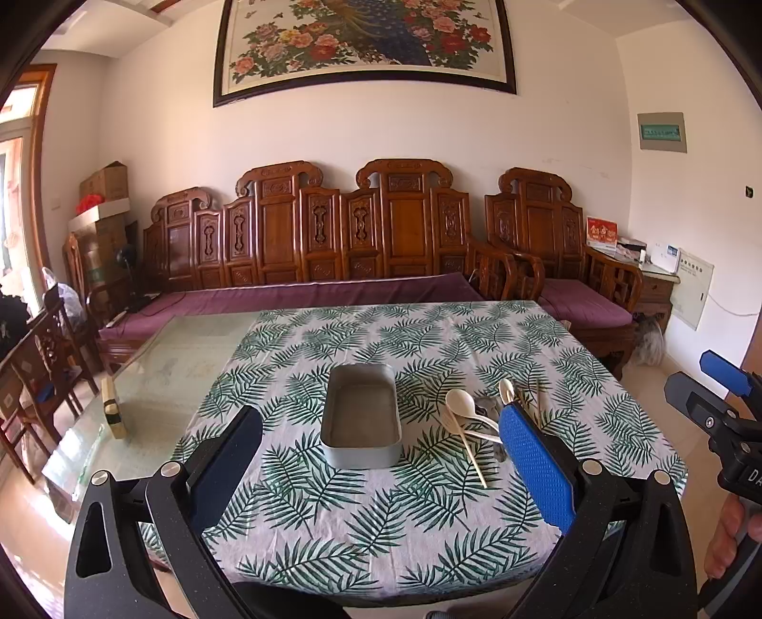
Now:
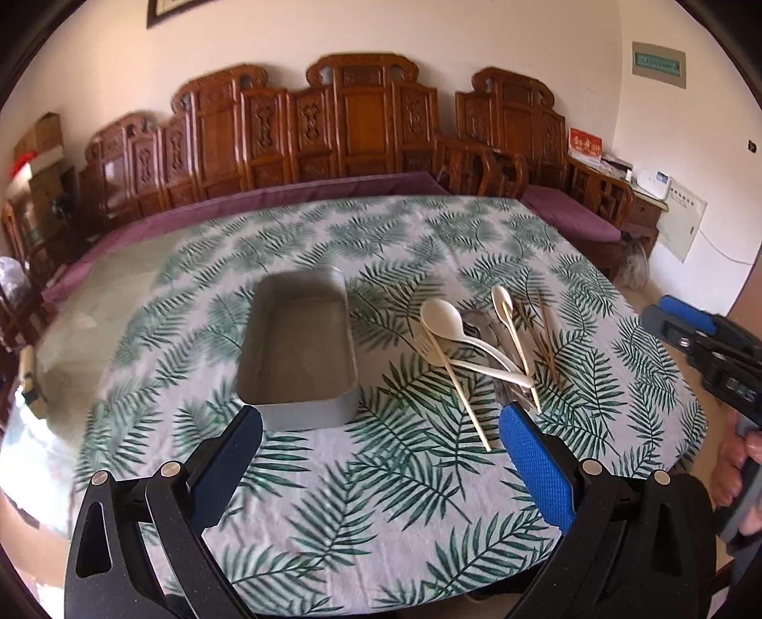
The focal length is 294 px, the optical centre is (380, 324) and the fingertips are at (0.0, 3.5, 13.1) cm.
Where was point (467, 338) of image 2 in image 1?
[477, 416]
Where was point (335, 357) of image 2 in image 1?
[385, 425]
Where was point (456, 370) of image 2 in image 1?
[467, 437]
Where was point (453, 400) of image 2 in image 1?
[464, 456]
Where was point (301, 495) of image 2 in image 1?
[357, 508]
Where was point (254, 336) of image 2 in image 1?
[328, 409]
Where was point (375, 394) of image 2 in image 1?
[412, 450]
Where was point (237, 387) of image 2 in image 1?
[314, 441]
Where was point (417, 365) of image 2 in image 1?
[441, 433]
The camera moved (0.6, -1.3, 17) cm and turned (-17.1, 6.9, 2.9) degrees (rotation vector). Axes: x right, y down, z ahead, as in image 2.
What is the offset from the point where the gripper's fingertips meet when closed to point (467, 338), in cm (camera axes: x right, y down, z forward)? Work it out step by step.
Match in image 1: (477, 416)
Lens distortion: too large to triangulate
Estimated depth ≈ 35.4 cm
Right of the camera ≈ 10.8 cm
Down from the camera ≈ 1.8 cm
Offset = (right, down, depth) - fingertips = (10.8, 1.8, 35.4) - (0.0, 3.5, 13.1) = (10.8, -1.7, 22.3) cm
Between the fingers? no
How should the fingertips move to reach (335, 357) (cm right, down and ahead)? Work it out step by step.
Match in image 1: (385, 425)
Lens distortion: too large to triangulate
Estimated depth ≈ 34.8 cm
Right of the camera = (x - centre x) × depth / focal length = (335 - 380) × 34.8 / 294 = -5.3 cm
Down from the camera = (y - centre y) × depth / focal length = (357 - 324) × 34.8 / 294 = 3.9 cm
Offset = (right, down, depth) - fingertips = (-5.3, 3.9, 34.8) - (0.0, 3.5, 13.1) = (-5.3, 0.4, 21.7) cm
Between the fingers? no
